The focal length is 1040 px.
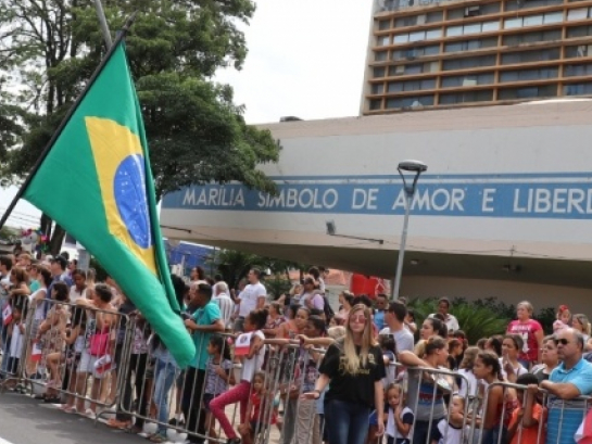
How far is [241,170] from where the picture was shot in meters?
29.8

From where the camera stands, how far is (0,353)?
575 inches

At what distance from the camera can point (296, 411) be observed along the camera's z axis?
31.1 feet

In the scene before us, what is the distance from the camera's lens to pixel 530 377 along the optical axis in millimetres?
7880

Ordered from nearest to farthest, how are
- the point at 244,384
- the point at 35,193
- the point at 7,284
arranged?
the point at 35,193 < the point at 244,384 < the point at 7,284

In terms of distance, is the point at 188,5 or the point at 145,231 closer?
the point at 145,231

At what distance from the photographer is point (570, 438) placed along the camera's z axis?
7318mm

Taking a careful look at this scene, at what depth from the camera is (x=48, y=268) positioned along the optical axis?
642 inches

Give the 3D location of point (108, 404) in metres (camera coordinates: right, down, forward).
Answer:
(-2.05, 1.98, 11.39)

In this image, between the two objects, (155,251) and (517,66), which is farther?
(517,66)

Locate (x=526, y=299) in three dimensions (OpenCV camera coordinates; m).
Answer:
(6.61, 2.21, 29.87)

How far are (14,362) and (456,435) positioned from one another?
7.16 m

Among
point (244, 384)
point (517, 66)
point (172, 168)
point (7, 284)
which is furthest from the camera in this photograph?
point (517, 66)

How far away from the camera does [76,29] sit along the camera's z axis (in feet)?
96.4

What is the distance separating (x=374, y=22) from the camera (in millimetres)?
68141

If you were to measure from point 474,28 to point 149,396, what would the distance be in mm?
54417

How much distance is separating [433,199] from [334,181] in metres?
3.92

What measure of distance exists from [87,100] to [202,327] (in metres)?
3.91

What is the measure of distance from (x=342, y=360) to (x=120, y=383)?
4.19m

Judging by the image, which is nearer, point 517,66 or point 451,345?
point 451,345

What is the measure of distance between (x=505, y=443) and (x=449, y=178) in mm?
20837

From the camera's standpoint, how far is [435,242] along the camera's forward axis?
93.5 ft

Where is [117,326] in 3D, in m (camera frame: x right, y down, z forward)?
(-1.97, 1.15, 11.53)
